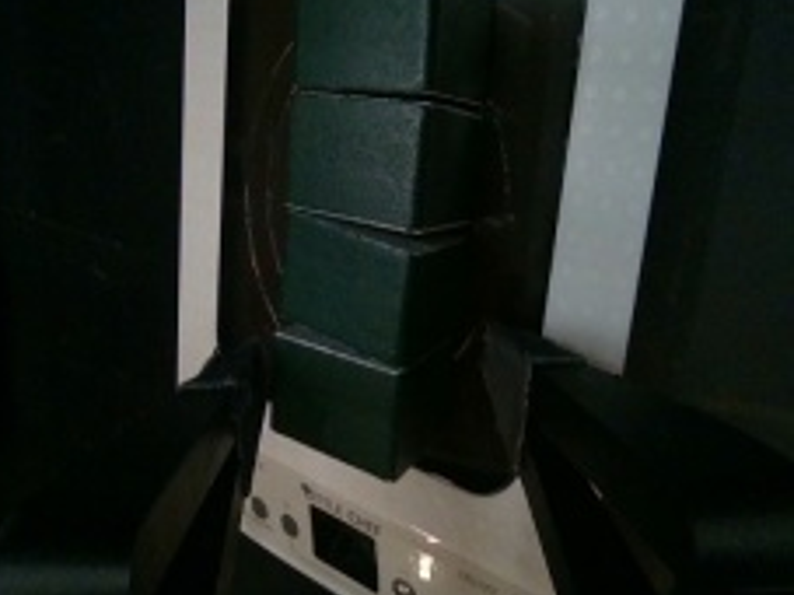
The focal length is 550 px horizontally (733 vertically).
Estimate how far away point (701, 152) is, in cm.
14.1
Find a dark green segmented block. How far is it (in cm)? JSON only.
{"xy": [393, 22], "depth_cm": 12.3}
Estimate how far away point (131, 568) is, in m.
0.070
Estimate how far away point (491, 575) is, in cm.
15.9
